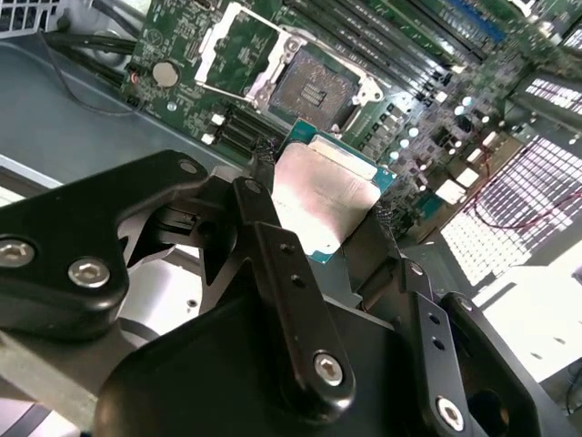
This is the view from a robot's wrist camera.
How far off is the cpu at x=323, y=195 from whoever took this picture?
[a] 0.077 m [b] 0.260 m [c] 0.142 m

[c] 0.142 m

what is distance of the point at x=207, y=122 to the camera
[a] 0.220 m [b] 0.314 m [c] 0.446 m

[b] 0.314 m

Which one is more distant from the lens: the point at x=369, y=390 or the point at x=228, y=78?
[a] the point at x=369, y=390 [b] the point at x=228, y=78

[b] the point at x=228, y=78

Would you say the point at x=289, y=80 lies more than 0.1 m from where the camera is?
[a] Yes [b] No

[a] Yes

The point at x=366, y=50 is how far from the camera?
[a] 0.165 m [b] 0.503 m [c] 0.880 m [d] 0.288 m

[d] 0.288 m

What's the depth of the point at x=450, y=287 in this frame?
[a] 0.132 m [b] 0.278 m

[b] 0.278 m

